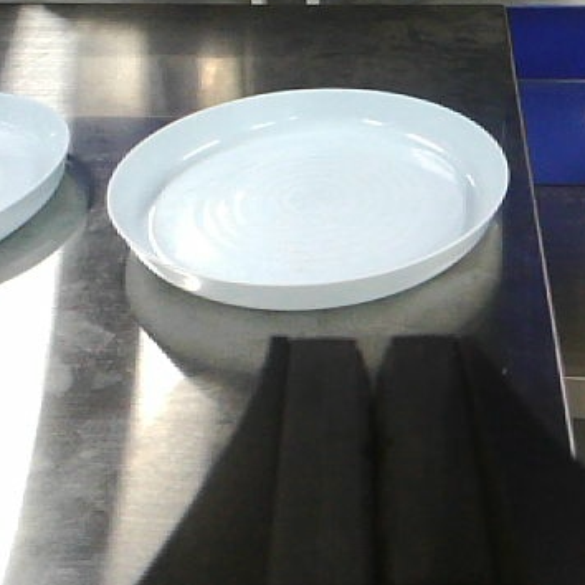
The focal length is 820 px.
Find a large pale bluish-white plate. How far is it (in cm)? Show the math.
Position in the image: (299, 199)
Edge pixels: (110, 211), (505, 187)
Size in the image = sqrt((505 - 110)^2 + (211 - 187)^2) = 396 px
Physical size: about 17.7 cm
Depth = focal length * physical size / size in the image = 820 * 17.7 / 396 = 36.7 cm
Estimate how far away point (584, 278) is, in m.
1.013
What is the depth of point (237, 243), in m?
0.371
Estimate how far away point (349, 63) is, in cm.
56.4
